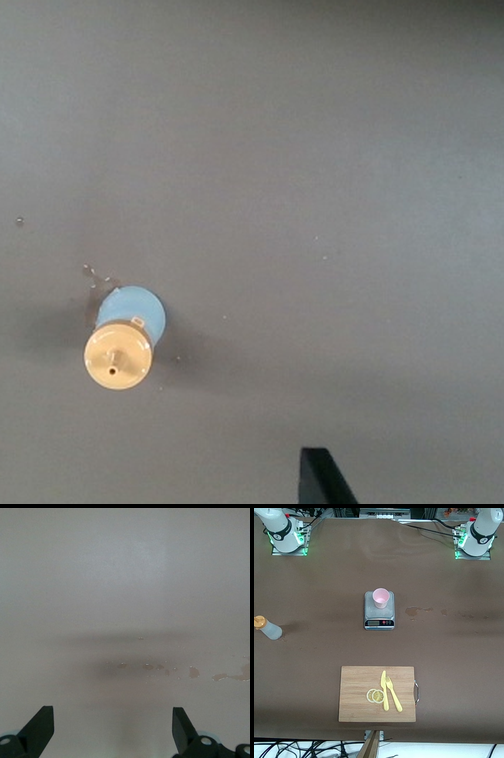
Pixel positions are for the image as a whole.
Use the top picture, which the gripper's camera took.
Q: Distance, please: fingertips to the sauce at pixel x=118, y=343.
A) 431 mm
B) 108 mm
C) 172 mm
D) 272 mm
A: D
